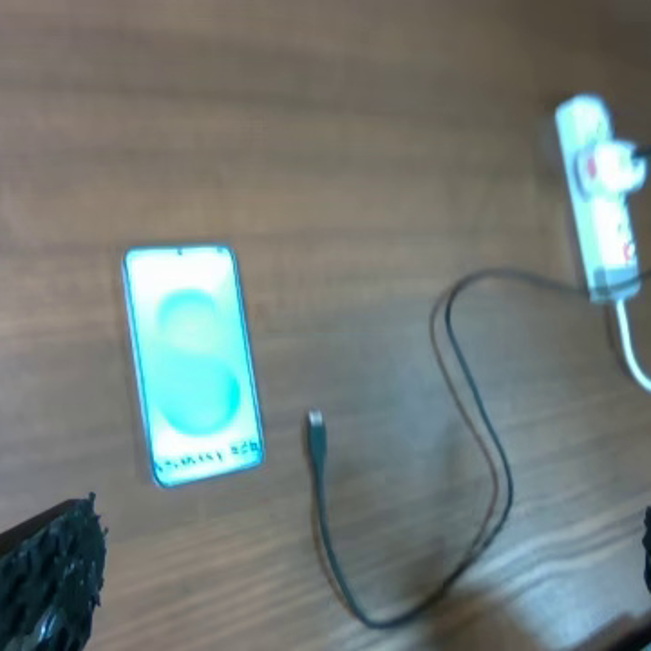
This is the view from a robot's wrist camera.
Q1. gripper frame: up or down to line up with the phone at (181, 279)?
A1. Down

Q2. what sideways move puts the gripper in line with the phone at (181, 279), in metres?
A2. Left 0.131 m

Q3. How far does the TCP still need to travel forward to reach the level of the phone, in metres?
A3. Roughly 0.279 m

